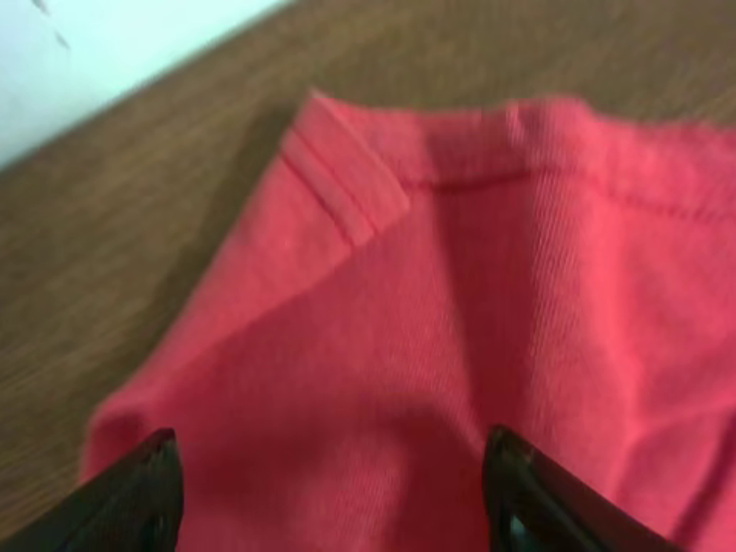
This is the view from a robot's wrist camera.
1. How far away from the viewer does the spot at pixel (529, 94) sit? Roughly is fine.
Around 13 cm
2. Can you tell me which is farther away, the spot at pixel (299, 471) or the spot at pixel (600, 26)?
The spot at pixel (600, 26)
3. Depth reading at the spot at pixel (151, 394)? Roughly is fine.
Around 11 cm
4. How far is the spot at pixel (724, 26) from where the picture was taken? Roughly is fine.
Around 13 cm
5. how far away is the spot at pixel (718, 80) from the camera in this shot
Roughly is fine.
Around 12 cm
